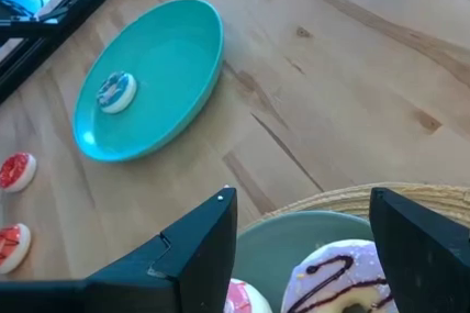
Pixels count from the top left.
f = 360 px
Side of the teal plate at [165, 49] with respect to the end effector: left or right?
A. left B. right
A. left
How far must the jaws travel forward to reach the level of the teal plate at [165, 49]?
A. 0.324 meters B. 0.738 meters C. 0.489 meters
A. 0.324 meters
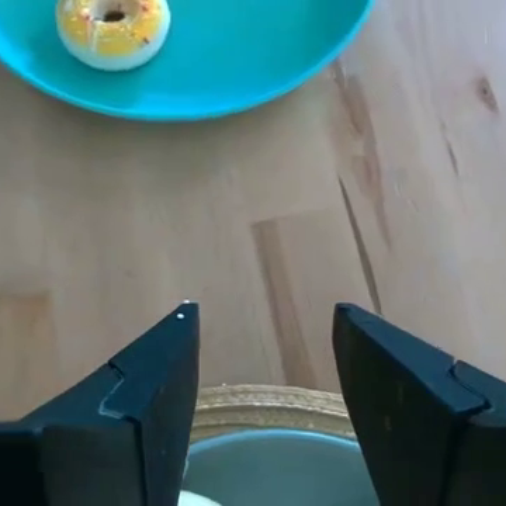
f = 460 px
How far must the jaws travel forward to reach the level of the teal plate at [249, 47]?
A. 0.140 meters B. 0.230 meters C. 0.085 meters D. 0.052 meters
A. 0.140 meters
